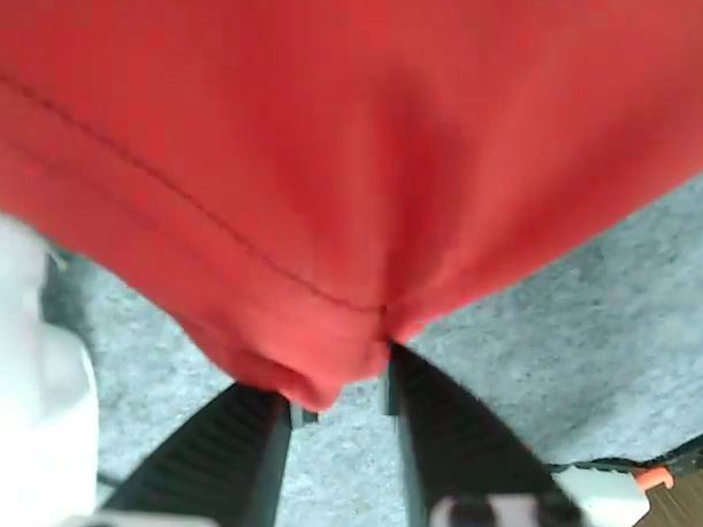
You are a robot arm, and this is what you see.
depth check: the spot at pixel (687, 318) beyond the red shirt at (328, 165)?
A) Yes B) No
A)
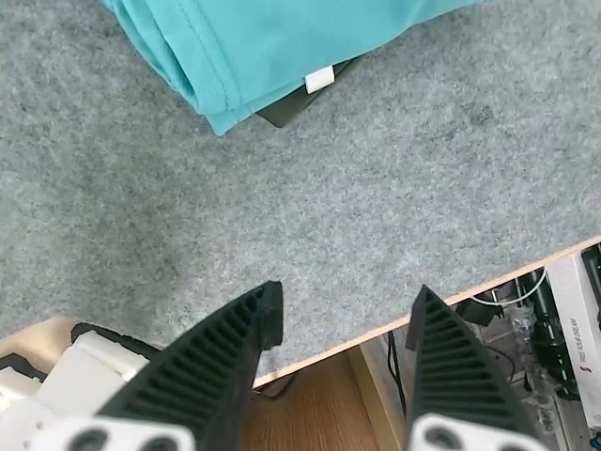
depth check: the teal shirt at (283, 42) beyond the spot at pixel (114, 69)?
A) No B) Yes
A)
